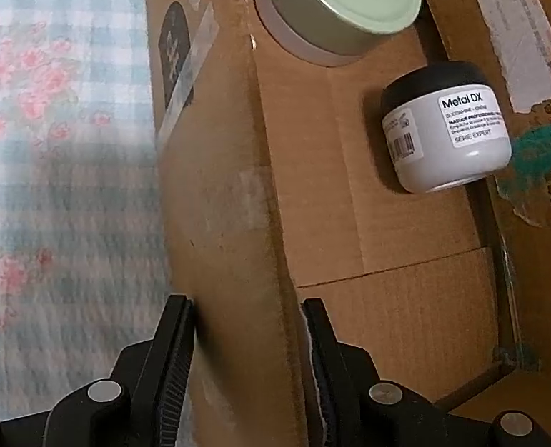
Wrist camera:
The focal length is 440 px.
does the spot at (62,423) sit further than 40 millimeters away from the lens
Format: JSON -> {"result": true}
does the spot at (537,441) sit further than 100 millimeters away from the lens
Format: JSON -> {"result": false}
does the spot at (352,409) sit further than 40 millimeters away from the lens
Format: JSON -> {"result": true}
